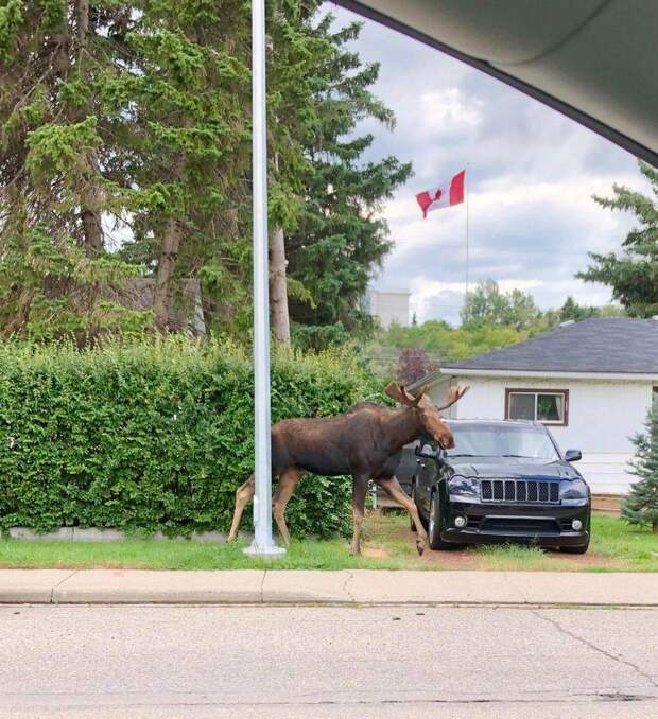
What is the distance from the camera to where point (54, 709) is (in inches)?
187

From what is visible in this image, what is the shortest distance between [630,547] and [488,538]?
2.49 metres

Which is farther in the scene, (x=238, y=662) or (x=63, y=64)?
(x=63, y=64)

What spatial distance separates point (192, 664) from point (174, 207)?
13.7 meters

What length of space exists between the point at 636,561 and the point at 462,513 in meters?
2.30

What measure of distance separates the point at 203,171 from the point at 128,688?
48.3 ft

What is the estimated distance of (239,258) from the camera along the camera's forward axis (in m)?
19.1

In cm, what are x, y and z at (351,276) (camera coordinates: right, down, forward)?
(83, -303, 2975)

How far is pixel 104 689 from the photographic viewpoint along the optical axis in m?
5.16

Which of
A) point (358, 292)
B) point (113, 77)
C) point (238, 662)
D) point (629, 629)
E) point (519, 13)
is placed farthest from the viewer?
point (358, 292)

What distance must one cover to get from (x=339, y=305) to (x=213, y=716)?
85.2 feet

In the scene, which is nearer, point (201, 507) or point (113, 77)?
point (201, 507)

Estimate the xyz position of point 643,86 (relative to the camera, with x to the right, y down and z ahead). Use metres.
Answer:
(1.16, -1.01, 3.03)

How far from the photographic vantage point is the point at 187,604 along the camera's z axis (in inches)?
315

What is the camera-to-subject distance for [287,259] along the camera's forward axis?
3064 centimetres

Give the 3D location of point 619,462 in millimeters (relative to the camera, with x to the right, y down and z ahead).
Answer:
(7248, 2584, 20422)

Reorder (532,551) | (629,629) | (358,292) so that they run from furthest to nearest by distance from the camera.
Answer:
(358,292) > (532,551) > (629,629)

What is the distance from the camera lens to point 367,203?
3130 centimetres

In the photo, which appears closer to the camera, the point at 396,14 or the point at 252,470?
the point at 396,14

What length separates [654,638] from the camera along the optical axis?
6766 millimetres

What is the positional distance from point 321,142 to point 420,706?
27260 mm

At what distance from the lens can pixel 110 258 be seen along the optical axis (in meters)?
17.3

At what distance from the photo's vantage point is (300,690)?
5.20 m
